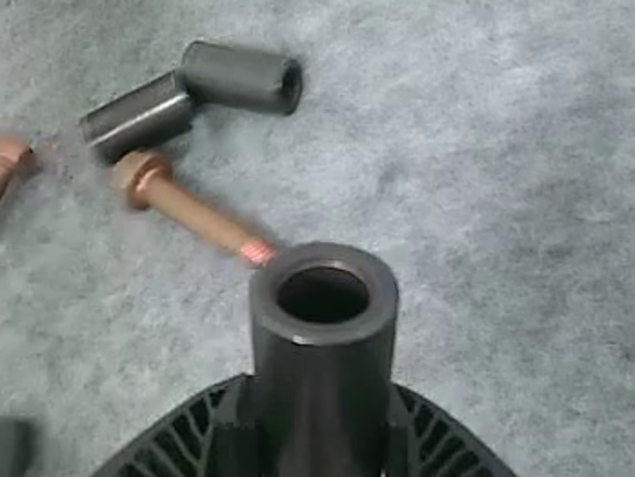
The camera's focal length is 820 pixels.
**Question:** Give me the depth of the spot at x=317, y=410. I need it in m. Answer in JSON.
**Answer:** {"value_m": 0.110}

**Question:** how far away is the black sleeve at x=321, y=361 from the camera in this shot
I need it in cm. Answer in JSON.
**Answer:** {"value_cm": 10.4}

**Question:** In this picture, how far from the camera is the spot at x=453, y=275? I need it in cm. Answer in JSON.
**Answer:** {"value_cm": 22.4}

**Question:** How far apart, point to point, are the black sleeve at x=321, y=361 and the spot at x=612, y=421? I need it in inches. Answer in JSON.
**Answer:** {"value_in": 4.9}

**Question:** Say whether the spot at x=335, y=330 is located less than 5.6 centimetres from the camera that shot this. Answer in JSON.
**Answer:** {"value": false}

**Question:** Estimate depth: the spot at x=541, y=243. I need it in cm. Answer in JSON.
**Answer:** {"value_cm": 21.9}

